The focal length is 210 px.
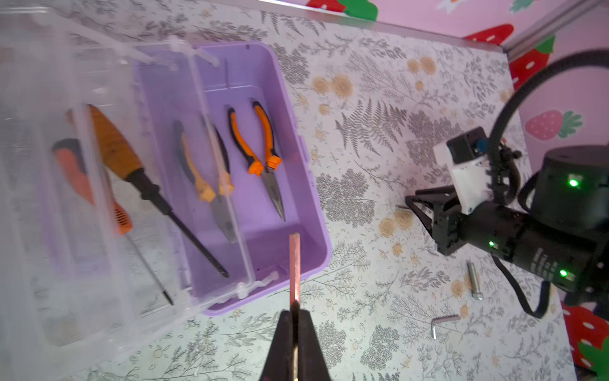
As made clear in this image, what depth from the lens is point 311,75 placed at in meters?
0.36

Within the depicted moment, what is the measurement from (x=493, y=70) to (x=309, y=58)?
0.46m

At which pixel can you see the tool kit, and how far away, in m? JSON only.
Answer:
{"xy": [315, 204], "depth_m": 0.252}

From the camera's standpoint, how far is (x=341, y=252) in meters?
0.33

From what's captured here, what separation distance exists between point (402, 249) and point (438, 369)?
7.67 inches

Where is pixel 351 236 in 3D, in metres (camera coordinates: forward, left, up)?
(0.342, -0.090, -0.055)

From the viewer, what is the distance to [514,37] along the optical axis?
52.9cm

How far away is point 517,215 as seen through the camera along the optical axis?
0.24 meters

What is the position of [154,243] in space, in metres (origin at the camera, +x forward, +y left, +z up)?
(0.265, 0.175, -0.050)

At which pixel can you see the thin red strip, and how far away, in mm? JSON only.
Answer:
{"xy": [294, 267], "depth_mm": 99}

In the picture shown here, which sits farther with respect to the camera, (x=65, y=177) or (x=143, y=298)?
(x=143, y=298)

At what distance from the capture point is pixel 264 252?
11.74 inches

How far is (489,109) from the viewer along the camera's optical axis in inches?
18.73

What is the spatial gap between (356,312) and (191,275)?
0.25 meters

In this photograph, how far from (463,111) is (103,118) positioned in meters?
0.60

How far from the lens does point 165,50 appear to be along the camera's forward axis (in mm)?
213

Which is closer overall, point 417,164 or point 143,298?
point 143,298

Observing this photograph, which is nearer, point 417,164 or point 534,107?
point 417,164

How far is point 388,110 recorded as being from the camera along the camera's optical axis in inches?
15.53

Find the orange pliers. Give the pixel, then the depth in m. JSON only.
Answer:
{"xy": [272, 161], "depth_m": 0.296}
